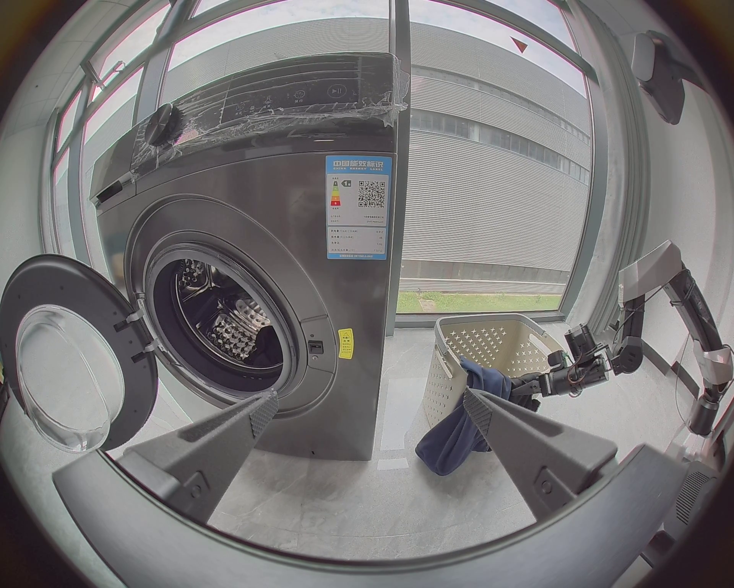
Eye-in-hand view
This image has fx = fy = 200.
<question>From the viewpoint of this shot, is the surface at (356,292) under 42 centimetres away? Answer in JSON.</question>
<answer>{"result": true}</answer>
<question>need distance the washing machine at pixel (306,231) to the surface at (401,394)
[centimetres] Answer in JSON.</question>
<answer>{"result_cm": 72}</answer>
<question>The washing machine at pixel (306,231) — depth (centimetres)? Answer in JSON.</question>
<answer>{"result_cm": 21}</answer>
<question>Could you estimate how far the surface at (517,299) is from the camera (centimetres)? Answer in JSON.</question>
<answer>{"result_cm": 118}</answer>
<question>which is nearer, the surface at (401,394) or the surface at (499,250)
Answer in JSON.</question>
<answer>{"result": "surface at (401,394)"}</answer>
<question>how far away is the surface at (255,294) from the camera in this shot
[centimetres] Answer in JSON.</question>
<answer>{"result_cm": 24}</answer>
<question>Report the depth value at the surface at (286,159). [centimetres] Answer in JSON.</question>
<answer>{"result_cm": 17}</answer>
<question>What is the direct line distance between the surface at (499,250) and the surface at (544,253) (centimetres)? Answer in JSON.</question>
<answer>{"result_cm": 42}</answer>
